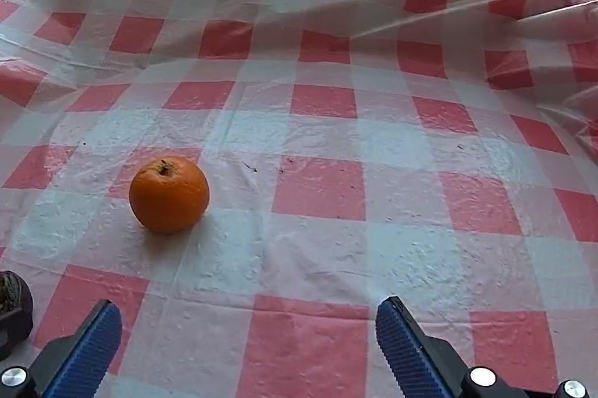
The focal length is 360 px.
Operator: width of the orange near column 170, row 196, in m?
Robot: about 0.045 m
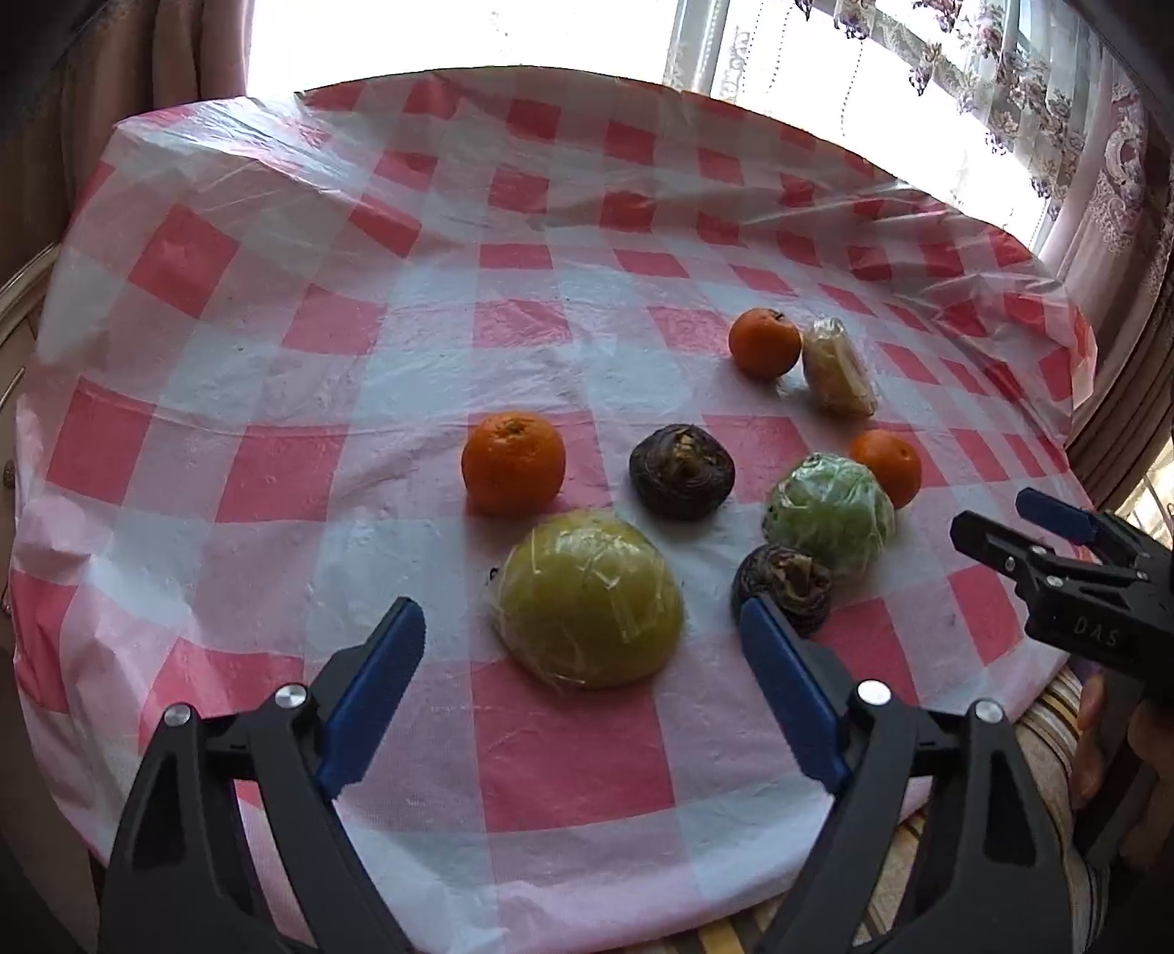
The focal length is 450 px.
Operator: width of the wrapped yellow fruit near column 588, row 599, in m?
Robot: about 0.058 m
